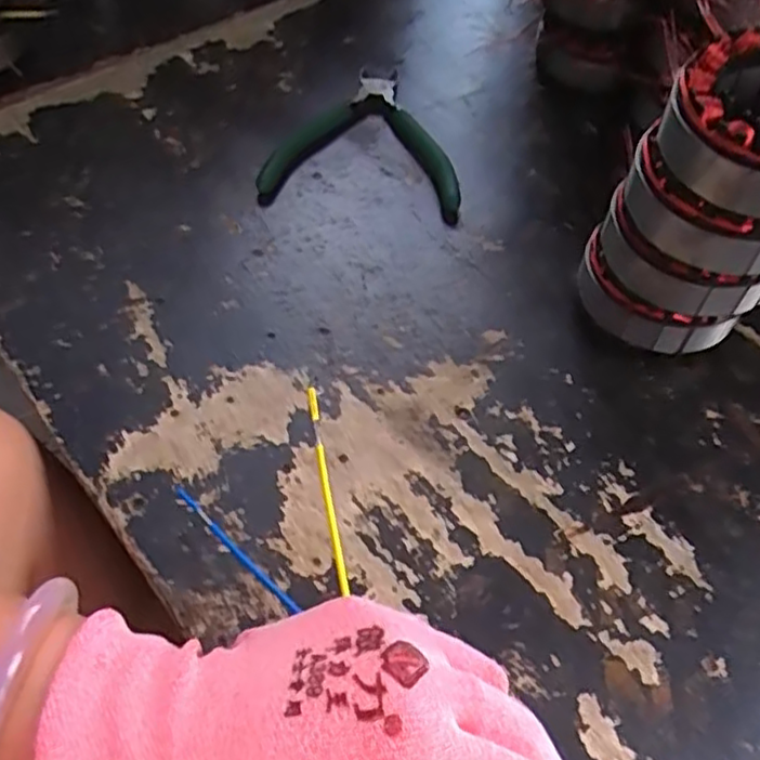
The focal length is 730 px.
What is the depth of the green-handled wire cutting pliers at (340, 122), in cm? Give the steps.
Opposite edges: (255, 183), (459, 184)
Physical size parallel to the image plane ~ 14.0 cm
Size in pixels = sqrt((459 - 255)**2 + (184 - 183)**2) = 204 px
Depth = focal length * physical size / size in pixels = 730 * 14.0 / 204 = 50.1 cm
